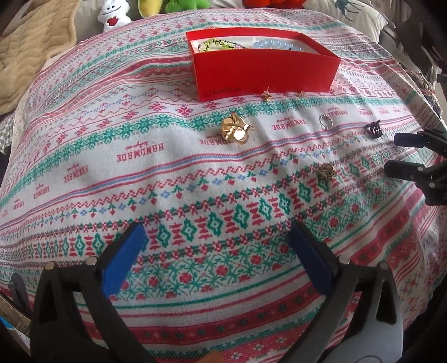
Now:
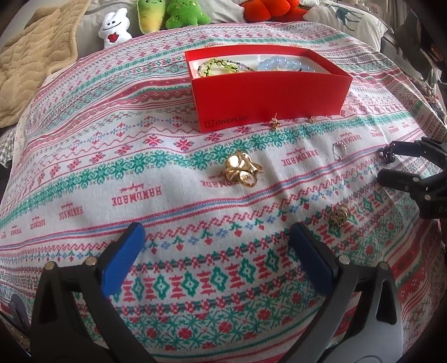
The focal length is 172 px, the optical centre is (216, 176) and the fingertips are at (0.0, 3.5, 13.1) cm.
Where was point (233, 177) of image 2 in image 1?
[227, 136]
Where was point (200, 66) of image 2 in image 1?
[200, 45]
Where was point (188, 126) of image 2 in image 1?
[188, 96]
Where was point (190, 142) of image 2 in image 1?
[190, 109]
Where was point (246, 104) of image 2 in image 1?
[241, 77]
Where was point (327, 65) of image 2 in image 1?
[318, 48]
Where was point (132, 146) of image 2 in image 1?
[137, 112]
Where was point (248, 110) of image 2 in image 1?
[243, 83]
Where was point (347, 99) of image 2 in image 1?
[338, 80]
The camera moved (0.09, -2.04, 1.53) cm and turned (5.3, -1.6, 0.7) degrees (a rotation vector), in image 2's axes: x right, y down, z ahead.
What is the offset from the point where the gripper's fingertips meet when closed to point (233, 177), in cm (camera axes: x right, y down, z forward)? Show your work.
In image 1: (227, 136)
Lens distortion: small
Without the rotation = (227, 136) rotated by (-5.3, 1.6, -0.7) degrees = (231, 152)
Shift in y = 152 - 177 = -25 px
Pixels from centre = 152 - 176 = -24 px
Depth = (focal length * move down - pixels from centre * move ahead) / shift = (172 * (-2.04) - (-24) * 1.53) / (-25) = (-350.88 - (-36.72)) / (-25) = -314.16 / (-25) = 12.6 cm
Right of the camera = (x - centre x) * depth / focal length = (233 - 216) * 12.6 / 172 = 1.2 cm
Down from the camera = (y - centre y) * depth / focal length = (177 - 176) * 12.6 / 172 = 0.1 cm
Offset = (right, down, depth) - fingertips = (1.2, 0.1, 12.6) - (0.0, 3.5, 13.1) = (1.2, -3.4, -0.5) cm
Would the fingertips close on that exact spot? no
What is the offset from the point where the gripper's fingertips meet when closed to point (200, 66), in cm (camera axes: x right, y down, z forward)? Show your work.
In image 1: (200, 45)
Lens distortion: too large to triangulate
Depth ~ 15.1 cm
Right of the camera ~ -1.6 cm
Down from the camera ~ -11.2 cm
Offset = (right, down, depth) - fingertips = (-1.6, -11.2, 15.1) - (0.0, 3.5, 13.1) = (-1.6, -14.7, 2.0) cm
Would the fingertips close on that exact spot? no
